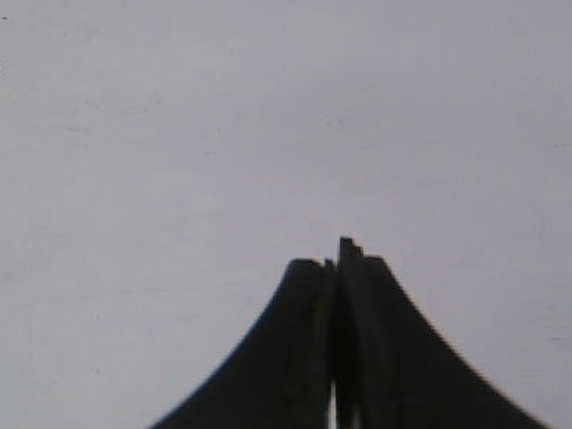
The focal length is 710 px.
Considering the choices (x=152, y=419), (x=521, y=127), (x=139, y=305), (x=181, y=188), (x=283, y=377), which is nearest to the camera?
(x=283, y=377)

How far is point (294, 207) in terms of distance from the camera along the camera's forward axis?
34.7 centimetres

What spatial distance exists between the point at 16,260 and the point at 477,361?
0.679ft

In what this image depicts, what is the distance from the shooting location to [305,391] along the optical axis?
0.269ft

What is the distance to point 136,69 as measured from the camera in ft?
1.250

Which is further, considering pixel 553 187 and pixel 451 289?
pixel 553 187

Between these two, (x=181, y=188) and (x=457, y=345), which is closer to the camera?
(x=457, y=345)

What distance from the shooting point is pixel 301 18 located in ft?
1.322

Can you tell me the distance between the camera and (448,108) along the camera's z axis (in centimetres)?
37.7

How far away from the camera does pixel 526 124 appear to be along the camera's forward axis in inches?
14.73

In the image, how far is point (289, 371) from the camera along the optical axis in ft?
0.286

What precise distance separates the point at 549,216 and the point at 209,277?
168 mm

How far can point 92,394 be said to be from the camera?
305 millimetres

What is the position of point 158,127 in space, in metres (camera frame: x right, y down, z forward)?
(-0.064, -0.044, 0.365)

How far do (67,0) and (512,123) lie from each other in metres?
0.255

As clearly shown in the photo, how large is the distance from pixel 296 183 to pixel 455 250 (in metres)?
0.083

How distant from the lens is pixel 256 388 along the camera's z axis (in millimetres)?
83

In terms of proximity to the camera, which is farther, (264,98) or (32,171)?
(264,98)

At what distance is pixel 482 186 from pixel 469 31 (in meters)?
0.104

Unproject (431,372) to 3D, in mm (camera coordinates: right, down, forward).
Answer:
(17, 18, 85)

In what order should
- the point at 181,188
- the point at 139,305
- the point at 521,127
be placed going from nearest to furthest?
1. the point at 139,305
2. the point at 181,188
3. the point at 521,127

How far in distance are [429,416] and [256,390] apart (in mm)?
20

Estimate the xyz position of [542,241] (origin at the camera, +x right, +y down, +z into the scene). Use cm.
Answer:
(12.4, 1.3, 34.3)
